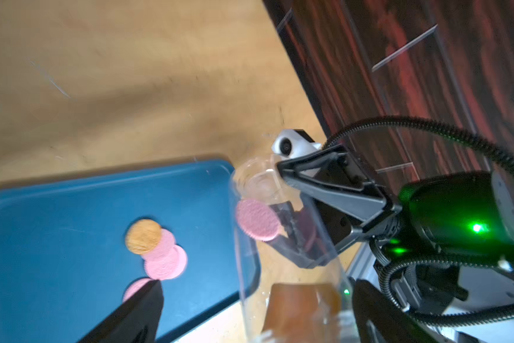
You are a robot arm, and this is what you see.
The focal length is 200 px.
Taking leftward in the camera view as positive, is the sideways position of the pink disc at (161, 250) minus that of the gripper positive or negative?
Answer: positive
Suppose the pink disc was the goal and the gripper had been traveling to the left as the camera sees it. Has it overshot or stopped short?
Answer: stopped short
Which half of the photo could you skip when looking for the tan round, right or left?
Answer: right
To slip past the tan round without contact, should the gripper travel along the right or left part of the frame?
Answer: right
